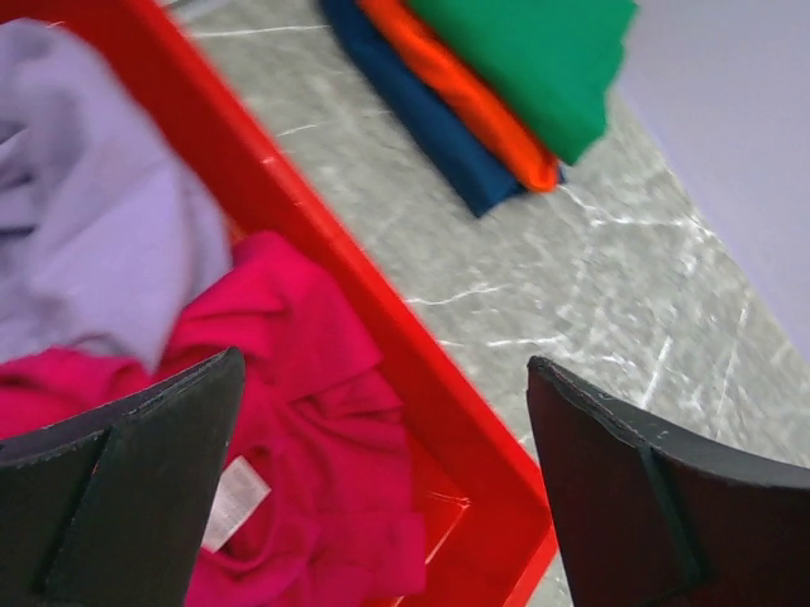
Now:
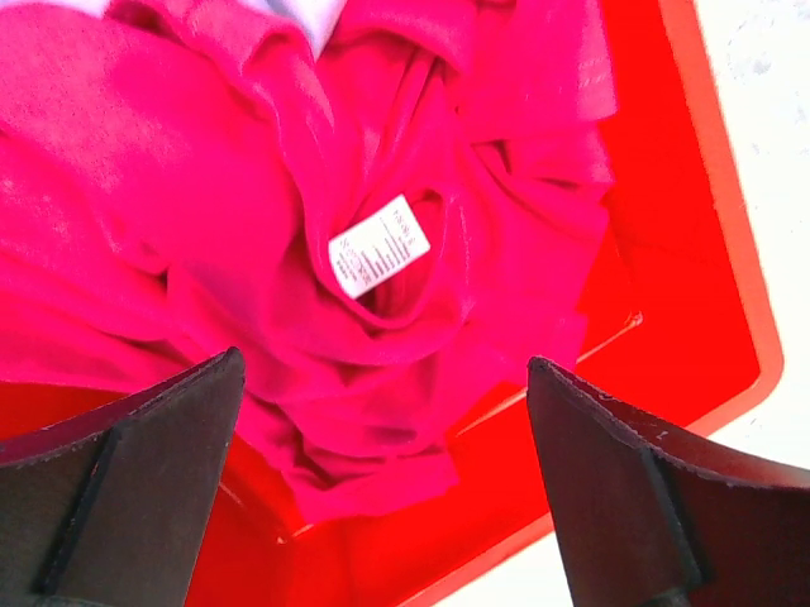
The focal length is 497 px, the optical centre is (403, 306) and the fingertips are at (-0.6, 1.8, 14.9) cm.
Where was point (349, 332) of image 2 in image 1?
[213, 583]
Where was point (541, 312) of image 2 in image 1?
[382, 522]
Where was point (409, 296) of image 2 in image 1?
[260, 537]
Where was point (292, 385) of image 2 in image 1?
out of view
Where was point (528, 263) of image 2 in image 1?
[360, 483]
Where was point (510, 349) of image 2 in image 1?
[366, 563]
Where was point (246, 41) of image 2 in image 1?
[98, 378]
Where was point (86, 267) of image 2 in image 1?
out of view
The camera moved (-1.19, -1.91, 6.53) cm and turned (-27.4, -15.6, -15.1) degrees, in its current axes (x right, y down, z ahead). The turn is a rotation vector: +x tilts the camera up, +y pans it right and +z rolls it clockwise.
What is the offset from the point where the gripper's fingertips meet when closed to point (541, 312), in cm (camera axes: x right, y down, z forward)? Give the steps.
Same point in image 1: (382, 522)
Lens distortion: small
Corrected for the turn = (382, 522) rotated by (27.4, 15.6, 15.1) degrees = (495, 280)
Parallax in x = 495 - 541 = -46 px
Pixels from centre = 495 - 403 = 92 px
Depth = (focal length * move right - pixels from centre * move ahead) / parallax = (497 * (-1.19) - 92 * 6.53) / (-46) = (-591.43 - 600.76) / (-46) = -1192.19 / (-46) = 25.9 cm
Right of the camera = (x - centre x) * depth / focal length = (541 - 403) * 25.9 / 497 = 7.2 cm
Down from the camera = (y - centre y) * depth / focal length = (312 - 306) * 25.9 / 497 = 0.3 cm
From the fingertips = (right, down, depth) - fingertips = (7.2, 0.3, 25.9) - (-0.6, 1.8, 14.9) = (7.8, -1.5, 11.0) cm
Between the fingers? no
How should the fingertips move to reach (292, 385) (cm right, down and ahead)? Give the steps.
Same point in image 1: out of view, so can't triangulate
Depth ≈ 18.2 cm
Right of the camera = (x - centre x) * depth / focal length = (292 - 403) * 18.2 / 497 = -4.1 cm
Down from the camera = (y - centre y) * depth / focal length = (385 - 306) * 18.2 / 497 = 2.9 cm
From the fingertips = (right, down, depth) - fingertips = (-4.1, 2.9, 18.2) - (-0.6, 1.8, 14.9) = (-3.5, 1.1, 3.3) cm
Between the fingers? no
